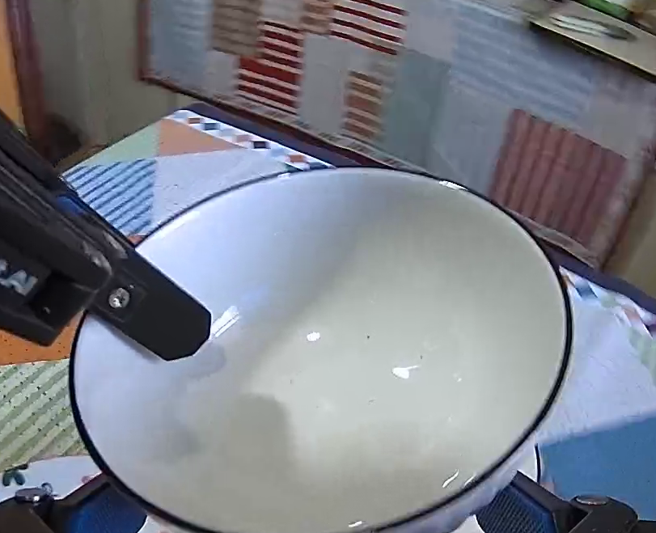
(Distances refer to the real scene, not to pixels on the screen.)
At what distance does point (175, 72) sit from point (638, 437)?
154.5cm

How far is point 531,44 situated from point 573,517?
3.687 ft

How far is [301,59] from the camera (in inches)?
53.93

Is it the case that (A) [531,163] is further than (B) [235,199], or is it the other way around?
(A) [531,163]

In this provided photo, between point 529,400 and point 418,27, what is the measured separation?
1185 mm

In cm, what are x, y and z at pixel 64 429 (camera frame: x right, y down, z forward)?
(-16.1, 9.7, 33.5)

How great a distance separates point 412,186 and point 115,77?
1834mm

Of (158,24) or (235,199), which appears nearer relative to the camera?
(235,199)

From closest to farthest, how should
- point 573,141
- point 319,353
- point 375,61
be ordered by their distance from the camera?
point 319,353 < point 573,141 < point 375,61

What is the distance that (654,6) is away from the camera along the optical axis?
117.1 centimetres

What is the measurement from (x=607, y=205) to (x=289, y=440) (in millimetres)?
1152

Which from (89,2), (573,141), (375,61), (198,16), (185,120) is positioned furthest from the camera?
(89,2)

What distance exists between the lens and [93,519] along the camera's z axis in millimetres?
99

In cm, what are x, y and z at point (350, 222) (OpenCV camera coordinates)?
(0.6, -1.2, 17.0)

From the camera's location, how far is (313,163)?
1.886 feet

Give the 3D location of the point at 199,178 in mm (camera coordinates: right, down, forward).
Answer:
(-118, -83, 547)

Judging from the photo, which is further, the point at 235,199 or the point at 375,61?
the point at 375,61

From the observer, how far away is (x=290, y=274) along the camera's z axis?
6.69 inches

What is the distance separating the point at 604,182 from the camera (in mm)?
1107

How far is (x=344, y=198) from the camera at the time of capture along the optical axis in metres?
0.170

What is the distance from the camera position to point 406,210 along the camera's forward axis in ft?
0.538

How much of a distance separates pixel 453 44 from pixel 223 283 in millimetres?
1118

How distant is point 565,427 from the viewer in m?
0.367
